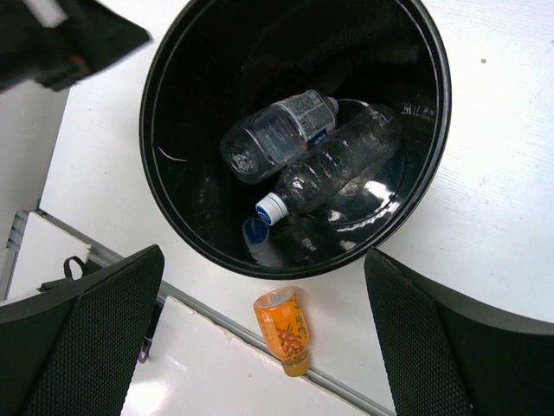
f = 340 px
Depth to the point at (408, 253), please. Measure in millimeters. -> Measured from the camera, the point at (408, 253) is 459 millimeters away.
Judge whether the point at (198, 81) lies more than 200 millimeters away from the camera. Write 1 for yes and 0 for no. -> 1
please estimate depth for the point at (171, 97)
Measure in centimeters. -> The point at (171, 97) sits 29.8 centimeters from the camera.
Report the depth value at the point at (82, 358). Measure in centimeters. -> Measured from the camera, the point at (82, 358) is 8.9 centimeters away.
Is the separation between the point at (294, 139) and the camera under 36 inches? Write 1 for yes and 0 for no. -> 1
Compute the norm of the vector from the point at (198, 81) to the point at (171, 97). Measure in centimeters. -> The actual distance between the point at (198, 81) and the point at (171, 97) is close to 3.3 centimeters.
